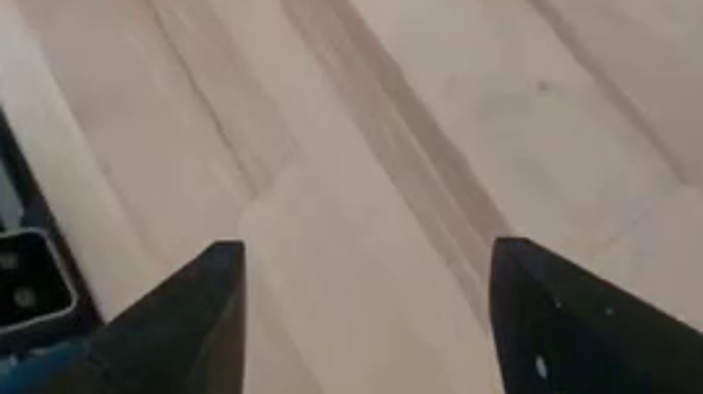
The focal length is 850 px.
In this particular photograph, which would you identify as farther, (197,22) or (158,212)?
(158,212)

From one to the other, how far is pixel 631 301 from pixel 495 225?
0.507 ft

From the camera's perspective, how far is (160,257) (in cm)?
33.2

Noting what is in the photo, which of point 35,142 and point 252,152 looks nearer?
point 252,152

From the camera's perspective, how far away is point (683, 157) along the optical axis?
209 mm

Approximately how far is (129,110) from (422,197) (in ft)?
0.451

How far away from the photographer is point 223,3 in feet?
0.955

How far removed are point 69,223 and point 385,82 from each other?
0.182 metres

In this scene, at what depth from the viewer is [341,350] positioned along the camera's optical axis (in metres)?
0.283

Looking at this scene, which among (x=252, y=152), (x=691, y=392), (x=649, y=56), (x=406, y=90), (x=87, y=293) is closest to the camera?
(x=691, y=392)

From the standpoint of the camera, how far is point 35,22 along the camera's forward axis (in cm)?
36.2

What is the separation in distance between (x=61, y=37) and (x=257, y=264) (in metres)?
0.140

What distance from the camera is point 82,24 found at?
0.341m

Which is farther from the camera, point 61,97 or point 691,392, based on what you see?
point 61,97

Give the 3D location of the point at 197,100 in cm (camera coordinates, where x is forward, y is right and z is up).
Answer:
(30.7, -5.8, 3.6)

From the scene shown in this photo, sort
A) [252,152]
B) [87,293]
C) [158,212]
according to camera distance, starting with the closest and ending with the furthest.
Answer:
[252,152], [158,212], [87,293]

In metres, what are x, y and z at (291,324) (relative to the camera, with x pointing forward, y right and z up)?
(0.295, -0.022, -0.044)

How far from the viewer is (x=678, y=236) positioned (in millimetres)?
213

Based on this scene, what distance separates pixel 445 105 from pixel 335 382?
103 millimetres

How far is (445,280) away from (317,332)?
0.183 feet

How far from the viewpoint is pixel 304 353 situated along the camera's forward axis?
29.3 centimetres

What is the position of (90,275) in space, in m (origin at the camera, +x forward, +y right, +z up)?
(0.364, -0.115, -0.034)

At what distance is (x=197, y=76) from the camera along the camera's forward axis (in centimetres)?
30.5
